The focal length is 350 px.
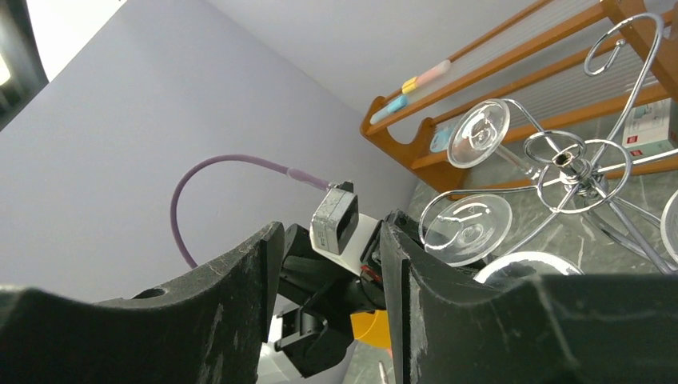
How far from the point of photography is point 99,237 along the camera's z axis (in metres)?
0.69

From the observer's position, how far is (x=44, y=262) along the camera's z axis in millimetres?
642

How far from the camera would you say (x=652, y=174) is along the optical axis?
0.51m

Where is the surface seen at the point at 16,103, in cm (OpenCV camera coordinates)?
(-252.7, -66.6, 263.9)

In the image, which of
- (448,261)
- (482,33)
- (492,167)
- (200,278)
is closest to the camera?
(200,278)

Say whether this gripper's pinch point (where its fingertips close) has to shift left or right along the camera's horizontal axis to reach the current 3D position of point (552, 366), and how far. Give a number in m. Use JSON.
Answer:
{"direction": "right", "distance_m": 0.025}

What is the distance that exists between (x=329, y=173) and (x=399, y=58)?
0.34 meters

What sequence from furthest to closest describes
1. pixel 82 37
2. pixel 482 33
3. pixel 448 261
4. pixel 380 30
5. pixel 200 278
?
1. pixel 82 37
2. pixel 380 30
3. pixel 482 33
4. pixel 448 261
5. pixel 200 278

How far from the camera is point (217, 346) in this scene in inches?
2.90

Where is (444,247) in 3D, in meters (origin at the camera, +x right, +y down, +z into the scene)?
(0.081, 0.046, 0.282)

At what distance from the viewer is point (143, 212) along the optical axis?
729 mm

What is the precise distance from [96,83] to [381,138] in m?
0.62

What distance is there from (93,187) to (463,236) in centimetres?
73.9

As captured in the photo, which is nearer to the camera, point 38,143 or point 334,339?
point 334,339

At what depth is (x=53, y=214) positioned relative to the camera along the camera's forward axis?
2.164 ft

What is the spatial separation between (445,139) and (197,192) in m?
0.56

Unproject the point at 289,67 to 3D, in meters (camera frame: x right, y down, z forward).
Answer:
(-0.153, -0.335, 0.944)

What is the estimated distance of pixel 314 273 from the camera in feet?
1.14

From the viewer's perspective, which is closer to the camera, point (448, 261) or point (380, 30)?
point (448, 261)

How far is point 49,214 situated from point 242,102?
46.2 centimetres

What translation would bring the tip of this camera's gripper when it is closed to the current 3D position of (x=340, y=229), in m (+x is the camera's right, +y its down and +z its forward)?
(0.002, 0.012, 0.128)

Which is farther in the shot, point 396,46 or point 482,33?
point 396,46

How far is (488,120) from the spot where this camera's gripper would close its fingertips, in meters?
0.22

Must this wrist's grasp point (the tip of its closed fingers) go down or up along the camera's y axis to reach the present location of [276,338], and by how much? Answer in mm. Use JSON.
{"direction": "down", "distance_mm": 146}

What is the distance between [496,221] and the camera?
0.26 m

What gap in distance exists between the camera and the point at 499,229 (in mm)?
254

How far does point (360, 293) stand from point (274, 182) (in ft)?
1.87
